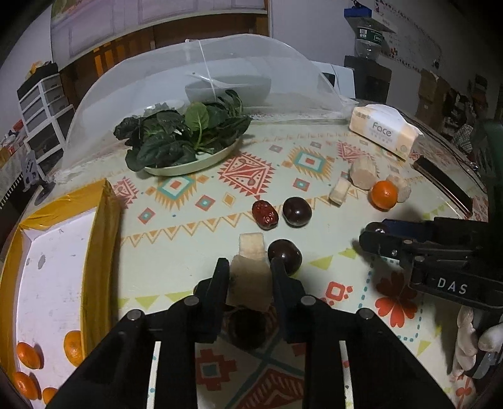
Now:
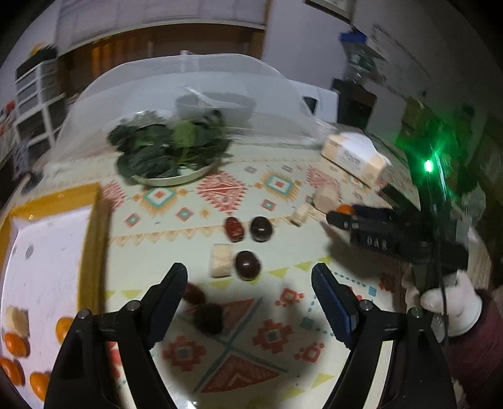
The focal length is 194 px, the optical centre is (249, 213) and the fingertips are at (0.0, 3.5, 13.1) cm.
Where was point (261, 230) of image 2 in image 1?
[297, 213]
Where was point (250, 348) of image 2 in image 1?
[291, 359]
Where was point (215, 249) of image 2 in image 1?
[243, 241]
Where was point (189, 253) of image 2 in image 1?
[214, 246]
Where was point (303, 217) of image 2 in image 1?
[343, 195]
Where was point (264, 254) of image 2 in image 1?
[302, 241]
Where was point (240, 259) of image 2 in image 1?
[276, 250]
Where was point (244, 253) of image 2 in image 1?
[280, 242]
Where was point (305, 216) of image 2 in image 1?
[345, 194]
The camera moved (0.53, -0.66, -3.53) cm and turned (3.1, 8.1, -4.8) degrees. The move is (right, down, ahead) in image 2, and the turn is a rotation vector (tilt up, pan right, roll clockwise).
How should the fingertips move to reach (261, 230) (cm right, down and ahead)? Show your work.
Match in image 1: (297, 213)
Lens distortion: small
Without the rotation = (297, 213) rotated by (-3.1, -8.1, 4.8) degrees = (268, 226)
Parallax in x = 268 - 261 = 7 px, too small to triangulate
Depth ≈ 20.8 cm
Right of the camera = (x - centre x) × depth / focal length = (261 - 249) × 20.8 / 194 = 1.3 cm
Down from the camera = (y - centre y) × depth / focal length = (230 - 213) × 20.8 / 194 = 1.8 cm
From the fingertips = (right, down, depth) - fingertips = (1.3, 1.8, 20.8) - (0.0, 3.5, 13.1) = (1.3, -1.7, 7.7) cm
Between the fingers? no
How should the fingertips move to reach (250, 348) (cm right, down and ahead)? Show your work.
Match in image 1: (291, 359)
Lens distortion: too large to triangulate
Depth ≈ 13.6 cm
Right of the camera ≈ 0.1 cm
Down from the camera ≈ 11.5 cm
From the fingertips = (right, down, depth) - fingertips = (0.1, 11.5, 13.6) - (0.0, 3.5, 13.1) = (0.1, 8.0, 0.5) cm
Between the fingers? no
